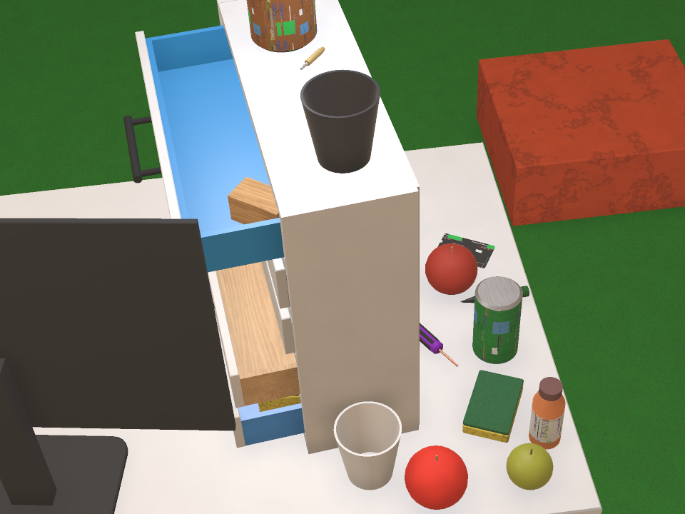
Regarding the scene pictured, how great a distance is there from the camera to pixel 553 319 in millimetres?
2786

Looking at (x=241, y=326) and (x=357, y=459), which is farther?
(x=241, y=326)

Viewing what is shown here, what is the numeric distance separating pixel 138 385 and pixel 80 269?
199 mm

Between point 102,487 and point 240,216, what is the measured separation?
439 millimetres

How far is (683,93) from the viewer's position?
3062mm

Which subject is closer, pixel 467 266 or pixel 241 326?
pixel 241 326

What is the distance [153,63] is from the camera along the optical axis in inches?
59.96

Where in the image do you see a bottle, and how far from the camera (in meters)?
(547, 414), 1.491 meters

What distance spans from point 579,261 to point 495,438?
4.742ft

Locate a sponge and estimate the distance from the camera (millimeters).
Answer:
(493, 406), 1570 millimeters

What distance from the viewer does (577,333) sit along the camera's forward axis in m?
2.751

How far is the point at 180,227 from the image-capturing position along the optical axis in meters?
1.171

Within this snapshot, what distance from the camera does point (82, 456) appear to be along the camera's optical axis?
156.0 cm

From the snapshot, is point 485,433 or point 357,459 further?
point 485,433

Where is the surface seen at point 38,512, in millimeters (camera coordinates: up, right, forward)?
(-336, -400, 1499)

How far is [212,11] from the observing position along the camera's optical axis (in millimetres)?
3846

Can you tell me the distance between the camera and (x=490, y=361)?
64.85 inches

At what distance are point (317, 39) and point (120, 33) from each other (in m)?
2.434

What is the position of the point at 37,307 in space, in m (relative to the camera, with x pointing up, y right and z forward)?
(-0.056, -0.340, 1.270)
